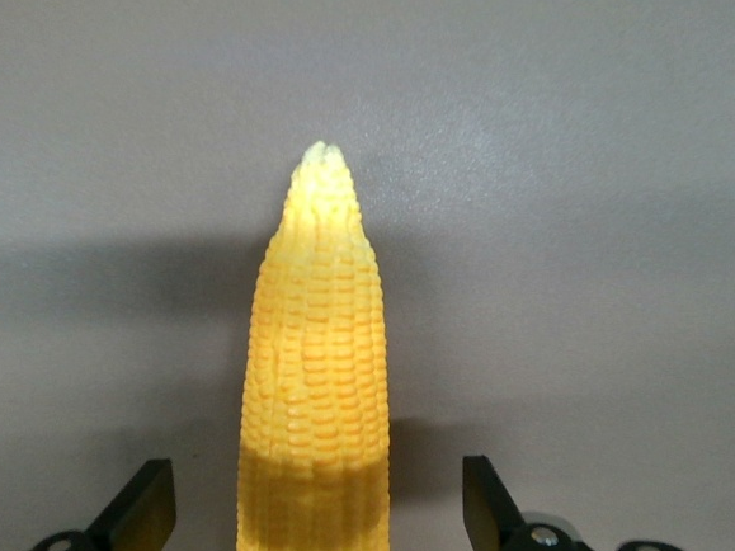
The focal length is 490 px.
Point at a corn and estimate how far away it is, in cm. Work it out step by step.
Pixel: (314, 447)
Edges: (247, 364), (385, 367)
Span in pixels = sqrt((385 - 247)**2 + (367 - 364)**2) = 138 px
True span ~ 4.1 cm
Depth = focal length * true span / span in pixels = 490 * 4.1 / 138 = 14.6 cm
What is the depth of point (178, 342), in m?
0.169
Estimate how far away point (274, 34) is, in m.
0.156
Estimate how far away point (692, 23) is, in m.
0.157
